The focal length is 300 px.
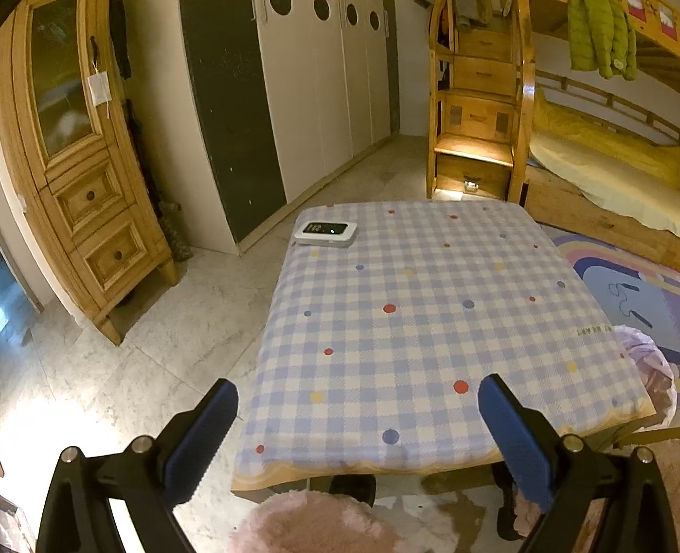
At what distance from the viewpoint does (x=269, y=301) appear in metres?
1.02

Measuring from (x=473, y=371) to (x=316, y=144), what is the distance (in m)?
1.54

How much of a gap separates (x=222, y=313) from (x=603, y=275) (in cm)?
155.0

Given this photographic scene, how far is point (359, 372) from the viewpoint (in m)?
0.29

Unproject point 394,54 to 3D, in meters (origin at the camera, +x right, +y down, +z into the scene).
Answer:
(0.436, -1.975, 2.081)

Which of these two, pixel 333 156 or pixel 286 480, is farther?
pixel 333 156

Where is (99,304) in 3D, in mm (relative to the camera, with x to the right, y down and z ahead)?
(-857, 77, 807)

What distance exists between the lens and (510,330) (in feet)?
0.98

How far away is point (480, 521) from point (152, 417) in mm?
901

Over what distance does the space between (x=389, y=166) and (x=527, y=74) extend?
3.806ft

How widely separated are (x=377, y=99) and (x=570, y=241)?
171.9 centimetres

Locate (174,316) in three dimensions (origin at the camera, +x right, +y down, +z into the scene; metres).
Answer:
(-0.632, 0.139, 1.013)

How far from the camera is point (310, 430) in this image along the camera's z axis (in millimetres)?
242

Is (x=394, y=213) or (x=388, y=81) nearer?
(x=394, y=213)

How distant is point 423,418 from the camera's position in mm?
238

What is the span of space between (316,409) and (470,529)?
1.656ft

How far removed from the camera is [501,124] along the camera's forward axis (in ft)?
4.41

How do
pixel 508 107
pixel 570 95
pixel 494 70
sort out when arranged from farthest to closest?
1. pixel 570 95
2. pixel 494 70
3. pixel 508 107

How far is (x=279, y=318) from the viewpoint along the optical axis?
365 millimetres

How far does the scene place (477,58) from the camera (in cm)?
141.1

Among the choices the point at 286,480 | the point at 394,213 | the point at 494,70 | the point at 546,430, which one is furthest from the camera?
the point at 494,70

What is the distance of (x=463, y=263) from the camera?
40.1 cm

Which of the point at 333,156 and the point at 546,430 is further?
the point at 333,156
